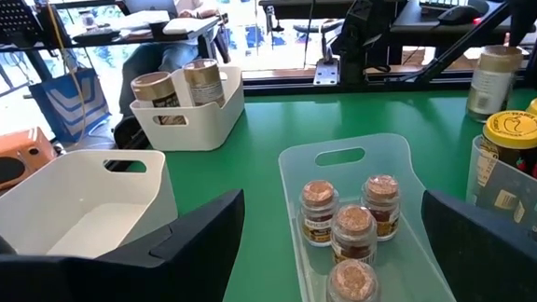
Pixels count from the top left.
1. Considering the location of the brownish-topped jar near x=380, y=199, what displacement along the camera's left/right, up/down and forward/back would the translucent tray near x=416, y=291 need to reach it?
left by 2.7 cm, then up by 8.0 cm, then forward by 1.7 cm
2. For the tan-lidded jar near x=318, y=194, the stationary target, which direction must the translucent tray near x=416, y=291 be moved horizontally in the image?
left
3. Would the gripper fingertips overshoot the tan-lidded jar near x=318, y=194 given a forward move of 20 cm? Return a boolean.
true
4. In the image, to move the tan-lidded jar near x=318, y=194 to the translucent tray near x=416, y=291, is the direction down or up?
down
